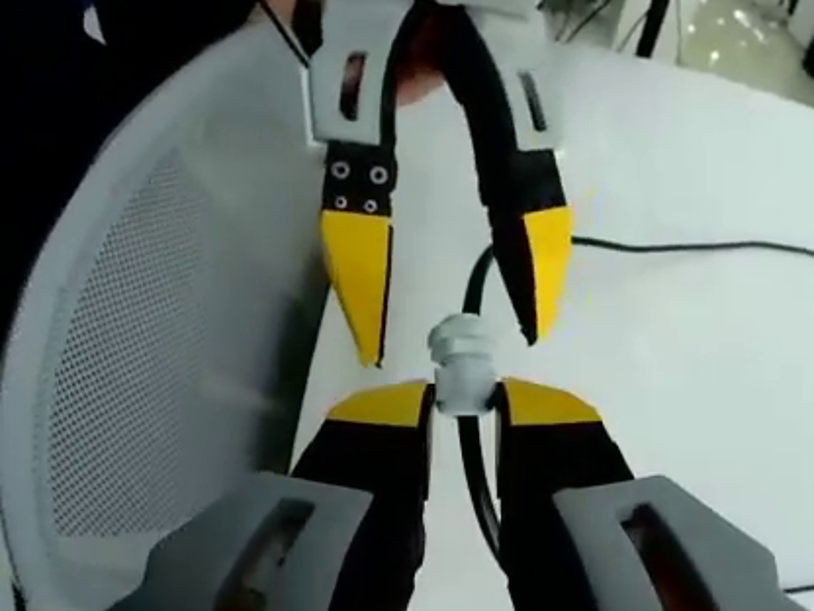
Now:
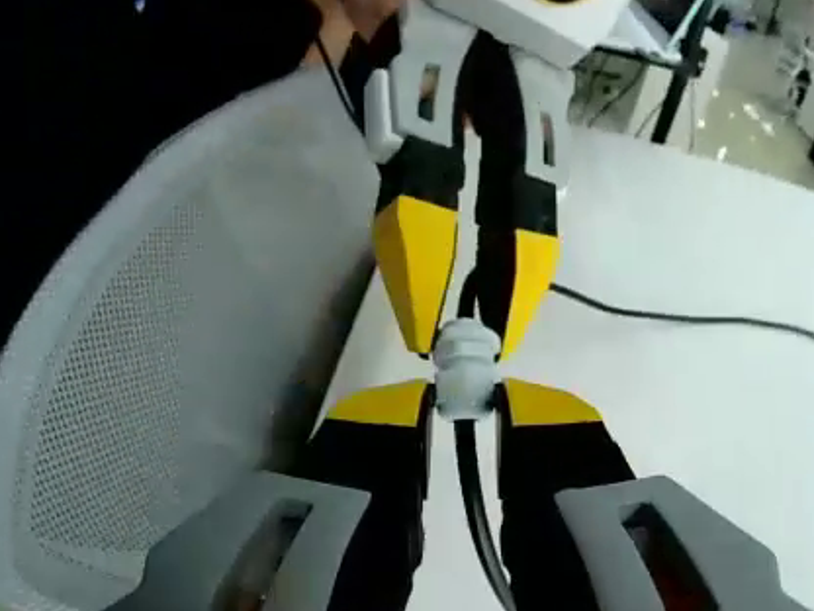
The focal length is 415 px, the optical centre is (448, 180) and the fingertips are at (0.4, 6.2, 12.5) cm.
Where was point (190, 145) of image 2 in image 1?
[151, 118]
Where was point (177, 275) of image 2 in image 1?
[159, 243]
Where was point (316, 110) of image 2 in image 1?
[273, 62]
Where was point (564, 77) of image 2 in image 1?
[532, 22]
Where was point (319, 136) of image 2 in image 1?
[281, 84]
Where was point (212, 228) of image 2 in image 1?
[188, 188]
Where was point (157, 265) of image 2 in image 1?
[138, 237]
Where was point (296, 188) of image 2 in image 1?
[266, 137]
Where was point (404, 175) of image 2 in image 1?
[330, 183]
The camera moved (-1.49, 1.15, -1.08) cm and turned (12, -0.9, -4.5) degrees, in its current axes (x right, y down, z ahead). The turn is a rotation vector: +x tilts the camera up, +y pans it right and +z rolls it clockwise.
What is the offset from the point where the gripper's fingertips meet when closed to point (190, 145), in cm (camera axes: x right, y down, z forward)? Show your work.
Match in image 1: (151, 118)
Lens distortion: too large to triangulate
Depth by eye ≈ 23.4 cm
Right of the camera ≈ -16.9 cm
Down from the camera ≈ -2.3 cm
Offset = (right, down, depth) − fingertips = (-16.9, -2.3, 23.4) − (0.4, 6.2, 12.5) = (-17.3, -8.5, 10.9) cm
Would closing now pinch that exact spot? no
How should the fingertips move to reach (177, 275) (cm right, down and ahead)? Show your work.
Match in image 1: (159, 243)
Lens distortion: too large to triangulate
Depth by eye ≈ 21.4 cm
Right of the camera ≈ -16.9 cm
Down from the camera ≈ 5.9 cm
Offset = (right, down, depth) − fingertips = (-16.9, 5.9, 21.4) − (0.4, 6.2, 12.5) = (-17.3, -0.3, 8.9) cm
Would closing now pinch that exact spot? no
